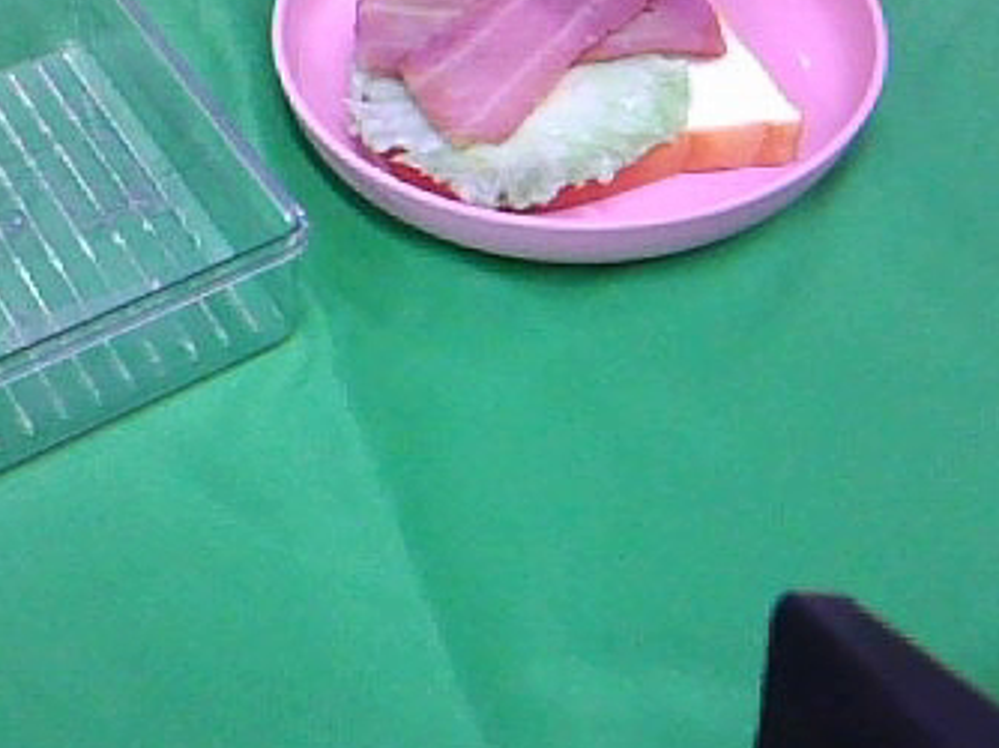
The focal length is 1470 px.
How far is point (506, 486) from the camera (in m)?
0.424
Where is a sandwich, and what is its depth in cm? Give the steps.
Position in the image: (566, 82)
Edges: (350, 112), (737, 35)
Apparent size = sqrt((737 - 350)**2 + (112 - 35)**2) = 395 px
Real size ~ 14.0 cm
Distance = focal length * real size / apparent size = 1470 * 14.0 / 395 = 52.1 cm
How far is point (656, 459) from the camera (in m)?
0.428
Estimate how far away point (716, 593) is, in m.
0.400
